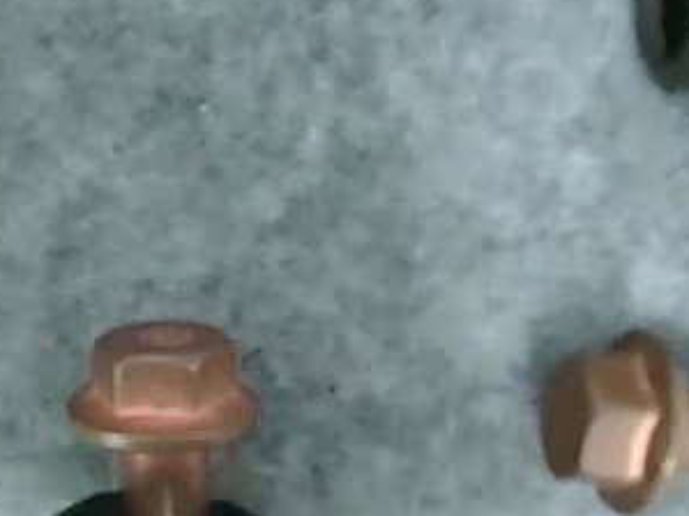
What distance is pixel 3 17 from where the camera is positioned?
117mm

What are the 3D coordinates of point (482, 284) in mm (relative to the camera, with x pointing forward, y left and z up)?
(125, -16, -3)

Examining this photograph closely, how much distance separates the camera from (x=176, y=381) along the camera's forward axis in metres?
0.105

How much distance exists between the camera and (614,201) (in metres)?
0.125

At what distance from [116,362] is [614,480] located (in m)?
0.055

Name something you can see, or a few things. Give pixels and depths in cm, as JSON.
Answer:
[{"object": "copper bolt", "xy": [160, 404], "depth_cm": 10.4}]

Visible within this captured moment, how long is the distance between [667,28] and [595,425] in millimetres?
41

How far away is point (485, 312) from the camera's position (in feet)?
0.413

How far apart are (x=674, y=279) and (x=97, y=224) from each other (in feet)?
0.222

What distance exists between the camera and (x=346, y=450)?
12.7cm

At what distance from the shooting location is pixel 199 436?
10.5cm

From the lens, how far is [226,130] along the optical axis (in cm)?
12.1

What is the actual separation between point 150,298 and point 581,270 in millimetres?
51

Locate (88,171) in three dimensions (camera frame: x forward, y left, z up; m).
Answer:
(0.120, 0.030, 0.010)

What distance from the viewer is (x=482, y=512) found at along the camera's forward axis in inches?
5.11
